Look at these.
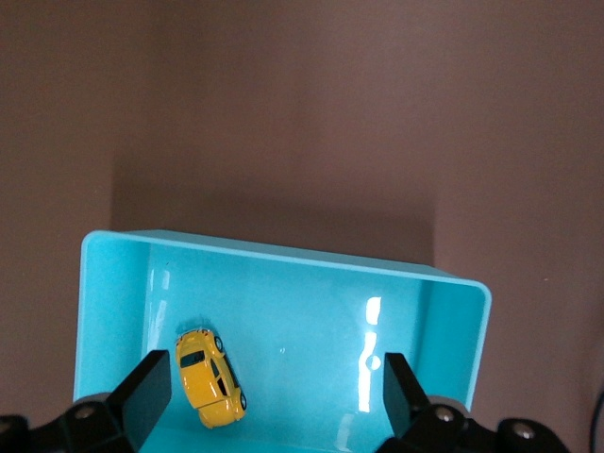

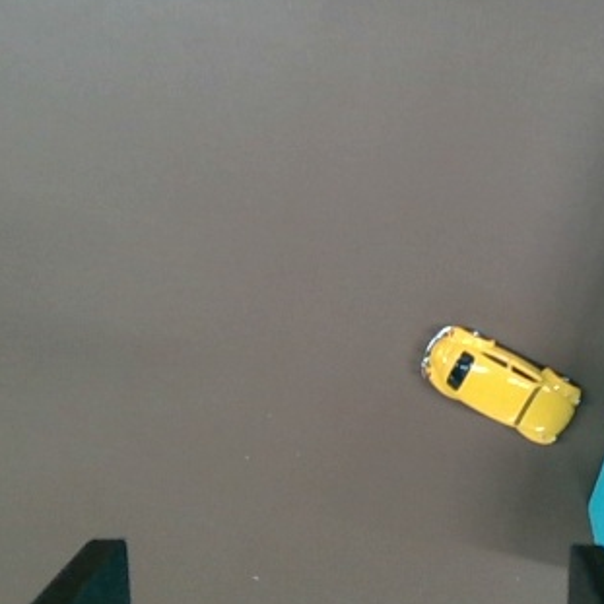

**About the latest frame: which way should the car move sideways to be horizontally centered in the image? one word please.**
left

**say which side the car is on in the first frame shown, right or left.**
left

